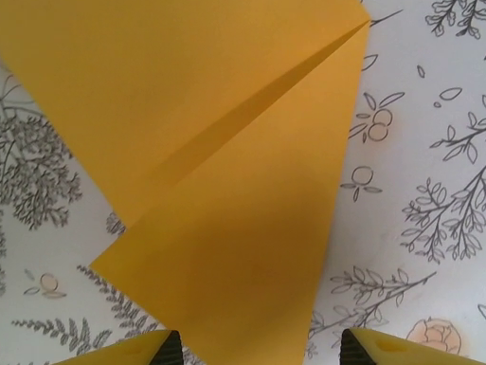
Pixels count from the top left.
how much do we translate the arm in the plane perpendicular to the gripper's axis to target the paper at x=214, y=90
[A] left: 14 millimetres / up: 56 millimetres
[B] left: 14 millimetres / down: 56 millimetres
[A]
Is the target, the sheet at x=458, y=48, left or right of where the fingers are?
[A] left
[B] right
[B]
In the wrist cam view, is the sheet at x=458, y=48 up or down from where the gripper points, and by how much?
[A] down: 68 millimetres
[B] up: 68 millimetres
[B]
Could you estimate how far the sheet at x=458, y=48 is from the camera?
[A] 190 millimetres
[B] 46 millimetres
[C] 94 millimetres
[C]
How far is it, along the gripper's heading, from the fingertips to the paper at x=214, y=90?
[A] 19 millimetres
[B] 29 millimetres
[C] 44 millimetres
[C]
